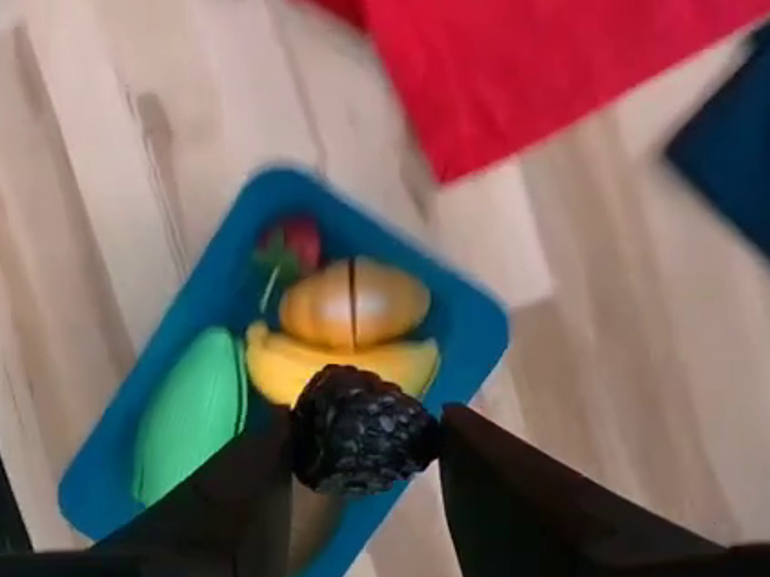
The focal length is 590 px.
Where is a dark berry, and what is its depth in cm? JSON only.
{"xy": [364, 430], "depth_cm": 9.7}
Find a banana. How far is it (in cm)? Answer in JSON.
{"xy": [283, 363], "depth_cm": 28.2}
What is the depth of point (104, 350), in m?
0.319
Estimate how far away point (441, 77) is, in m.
0.292
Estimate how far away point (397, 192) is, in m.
0.300
